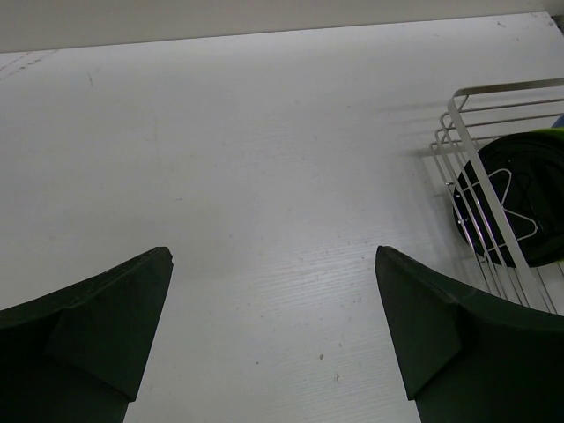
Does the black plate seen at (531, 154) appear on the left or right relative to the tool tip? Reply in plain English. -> In the photo, the black plate seen at (531, 154) is found to the right of the gripper.
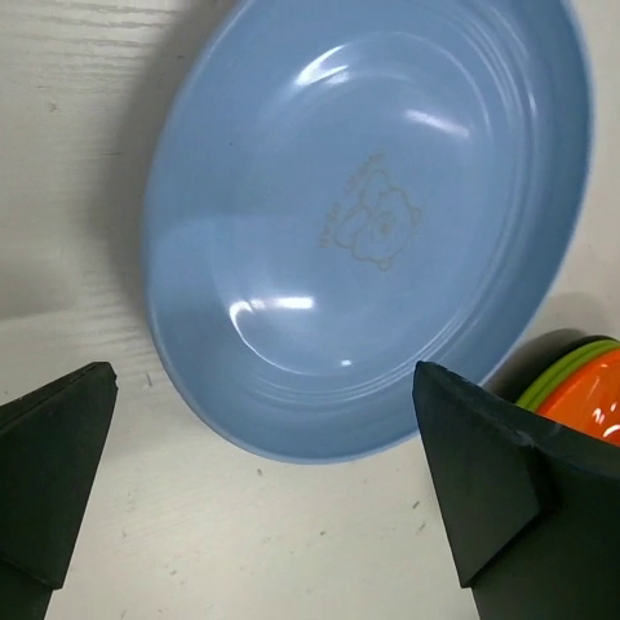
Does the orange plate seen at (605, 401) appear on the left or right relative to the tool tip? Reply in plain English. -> In the photo, the orange plate seen at (605, 401) is found to the right of the gripper.
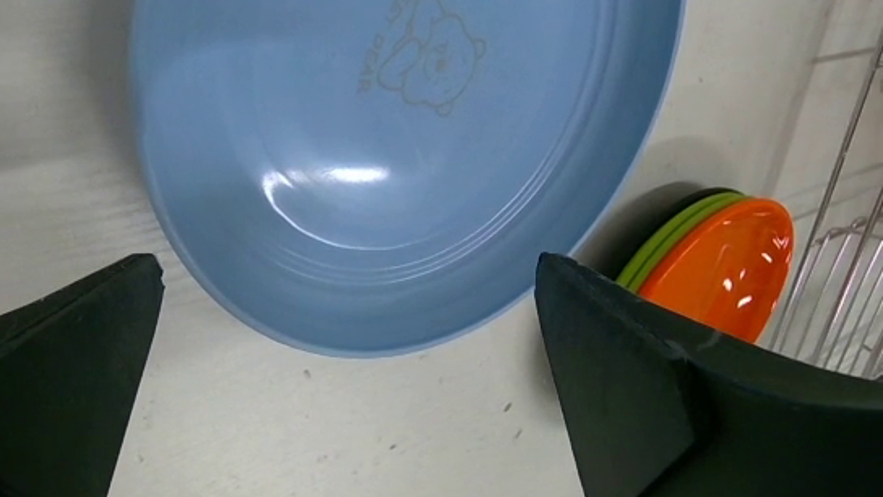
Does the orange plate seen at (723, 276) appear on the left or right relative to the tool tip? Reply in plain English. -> In the photo, the orange plate seen at (723, 276) is found to the right of the gripper.
